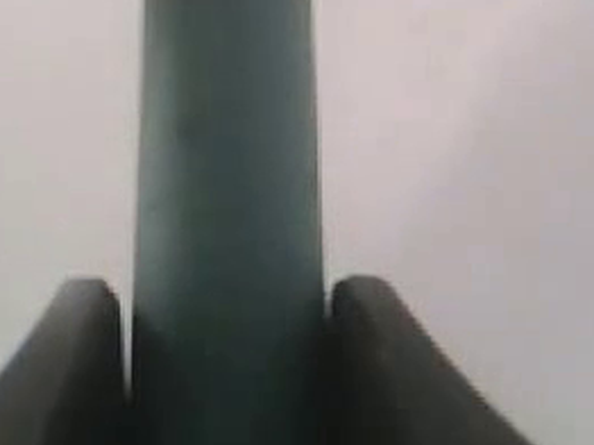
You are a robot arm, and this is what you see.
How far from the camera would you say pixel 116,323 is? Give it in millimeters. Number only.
113
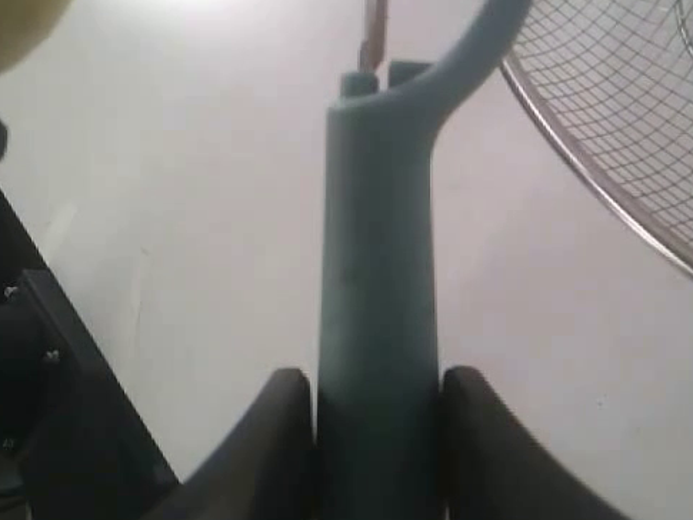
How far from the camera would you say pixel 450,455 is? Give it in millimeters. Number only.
103
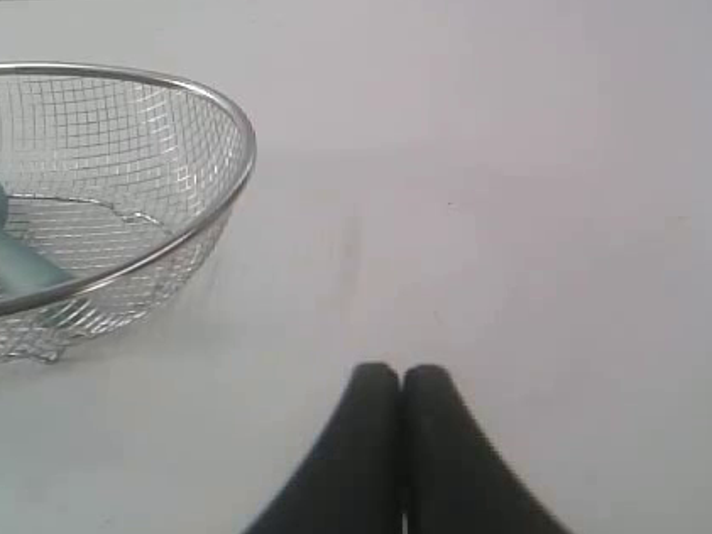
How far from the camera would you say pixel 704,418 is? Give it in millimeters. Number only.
313
